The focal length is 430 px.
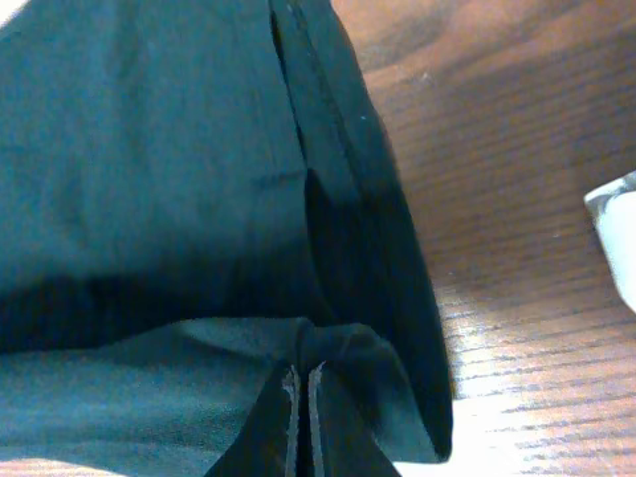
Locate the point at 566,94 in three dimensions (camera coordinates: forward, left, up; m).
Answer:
(0.133, -0.076, 0.044)

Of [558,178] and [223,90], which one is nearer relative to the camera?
[558,178]

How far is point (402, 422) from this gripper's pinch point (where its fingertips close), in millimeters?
50

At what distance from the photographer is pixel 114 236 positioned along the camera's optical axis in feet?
0.582

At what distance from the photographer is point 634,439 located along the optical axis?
0.422 ft

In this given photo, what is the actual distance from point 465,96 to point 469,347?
0.082m

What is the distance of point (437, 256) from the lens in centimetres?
14.5

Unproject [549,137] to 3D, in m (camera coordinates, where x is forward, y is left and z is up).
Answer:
(0.134, -0.071, 0.031)

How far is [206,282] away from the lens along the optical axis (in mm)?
166

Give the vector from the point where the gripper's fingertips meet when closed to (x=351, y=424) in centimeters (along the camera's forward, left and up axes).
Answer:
(-2.9, -0.9, 0.6)

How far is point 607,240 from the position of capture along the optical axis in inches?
4.56

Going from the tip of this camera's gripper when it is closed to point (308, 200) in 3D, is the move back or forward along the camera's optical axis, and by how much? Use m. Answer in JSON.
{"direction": "forward", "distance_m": 0.056}

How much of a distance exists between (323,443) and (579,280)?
10.7 cm

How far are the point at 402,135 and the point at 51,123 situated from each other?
157mm

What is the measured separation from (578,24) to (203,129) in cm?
13.0

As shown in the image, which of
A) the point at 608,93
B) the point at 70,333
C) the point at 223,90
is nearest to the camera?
the point at 608,93

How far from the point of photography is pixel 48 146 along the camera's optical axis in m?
0.191

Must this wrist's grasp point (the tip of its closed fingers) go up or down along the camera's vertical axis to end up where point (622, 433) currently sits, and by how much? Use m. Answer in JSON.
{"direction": "down", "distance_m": 0.024}

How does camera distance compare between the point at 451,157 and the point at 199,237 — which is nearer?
the point at 451,157

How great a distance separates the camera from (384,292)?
5.67 inches

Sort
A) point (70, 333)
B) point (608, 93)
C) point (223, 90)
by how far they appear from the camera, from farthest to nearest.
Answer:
point (70, 333) > point (223, 90) > point (608, 93)

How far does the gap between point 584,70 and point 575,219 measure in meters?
0.045

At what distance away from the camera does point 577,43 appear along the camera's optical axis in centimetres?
13.2

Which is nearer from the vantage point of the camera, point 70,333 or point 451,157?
point 451,157

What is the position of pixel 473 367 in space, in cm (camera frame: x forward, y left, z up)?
(14.2, -5.1, -4.2)

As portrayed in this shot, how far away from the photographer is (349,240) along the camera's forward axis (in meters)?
0.148

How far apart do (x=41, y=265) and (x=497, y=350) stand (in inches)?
7.55
